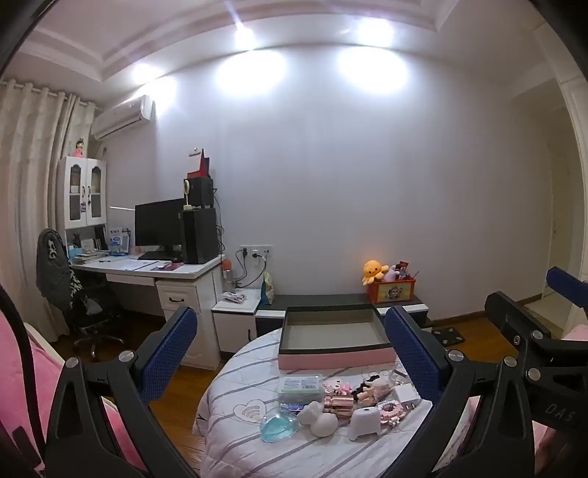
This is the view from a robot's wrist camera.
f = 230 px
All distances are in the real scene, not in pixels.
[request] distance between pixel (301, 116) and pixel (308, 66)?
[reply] ~0.508 meters
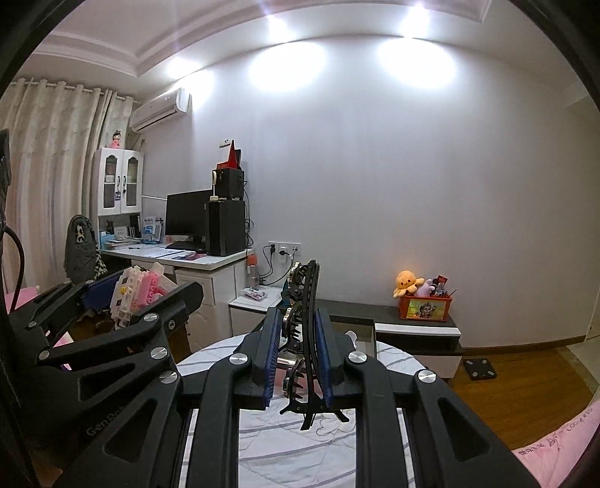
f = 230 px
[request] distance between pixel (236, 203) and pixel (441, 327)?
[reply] ~1.513 meters
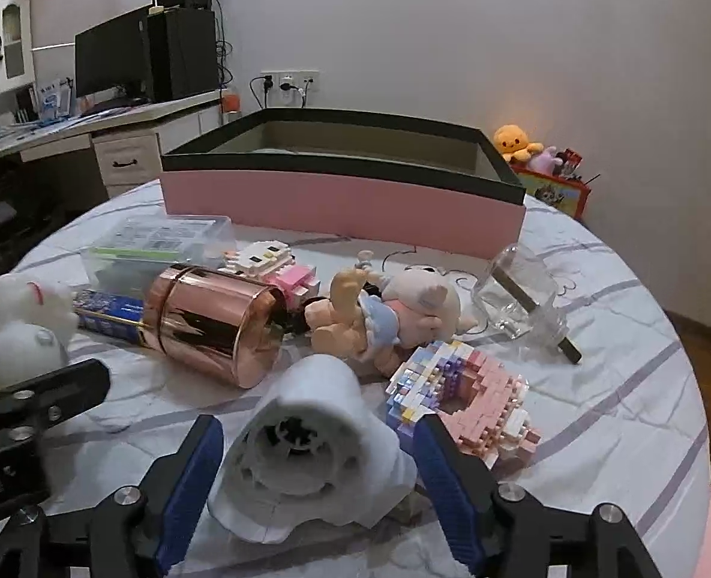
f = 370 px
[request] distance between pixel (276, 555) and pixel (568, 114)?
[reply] ~1.526 meters
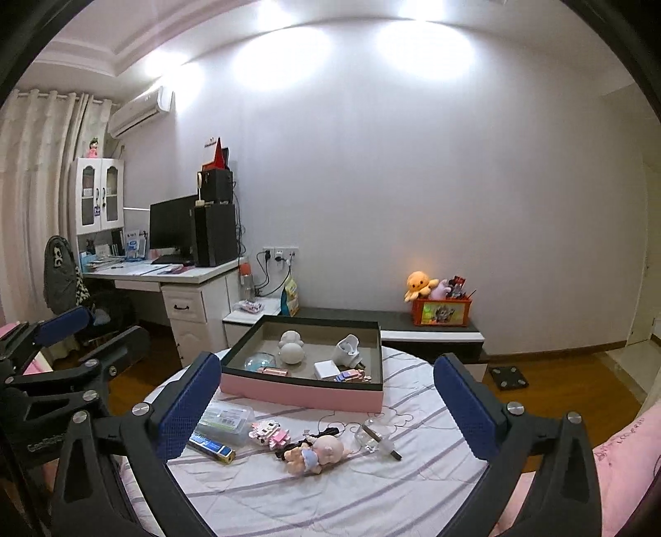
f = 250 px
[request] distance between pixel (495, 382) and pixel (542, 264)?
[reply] ~0.851 meters
